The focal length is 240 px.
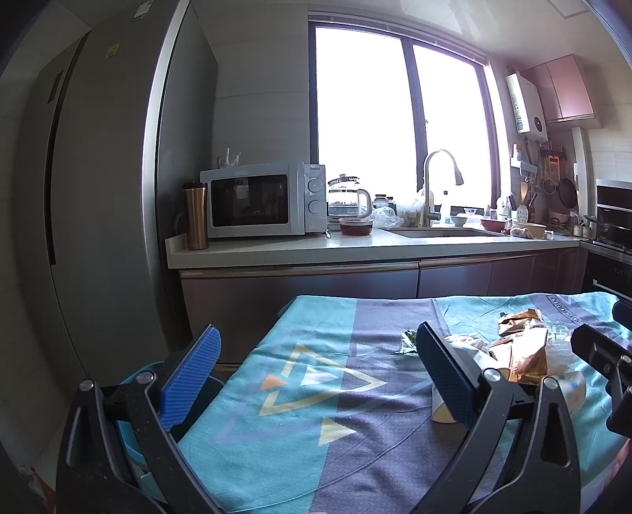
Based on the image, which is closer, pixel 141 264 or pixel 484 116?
pixel 141 264

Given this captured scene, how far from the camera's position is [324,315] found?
44.0 centimetres

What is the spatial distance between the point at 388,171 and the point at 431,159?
27.3cm

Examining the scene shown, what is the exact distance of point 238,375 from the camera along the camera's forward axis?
27.1 centimetres

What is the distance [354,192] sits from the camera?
1072 mm

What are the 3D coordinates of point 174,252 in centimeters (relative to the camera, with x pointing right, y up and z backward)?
(-41.5, 0.9, -62.2)

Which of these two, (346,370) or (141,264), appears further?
(141,264)

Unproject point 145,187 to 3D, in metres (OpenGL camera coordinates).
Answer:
(-0.446, 0.178, -0.497)

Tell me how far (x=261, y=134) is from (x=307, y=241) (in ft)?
2.246

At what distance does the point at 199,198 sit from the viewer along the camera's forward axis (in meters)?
0.645

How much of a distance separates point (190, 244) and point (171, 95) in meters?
0.497

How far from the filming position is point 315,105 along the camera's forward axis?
3.900 feet

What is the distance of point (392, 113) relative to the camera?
4.146 ft

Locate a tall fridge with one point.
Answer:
(98, 197)

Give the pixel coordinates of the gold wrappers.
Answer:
[521, 352]

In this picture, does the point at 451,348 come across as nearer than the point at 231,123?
Yes

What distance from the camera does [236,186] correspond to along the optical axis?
0.786 m

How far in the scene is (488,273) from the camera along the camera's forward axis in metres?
0.750

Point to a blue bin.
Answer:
(127, 435)

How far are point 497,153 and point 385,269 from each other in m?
1.627

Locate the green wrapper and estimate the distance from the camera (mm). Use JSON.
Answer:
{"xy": [409, 343], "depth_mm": 308}
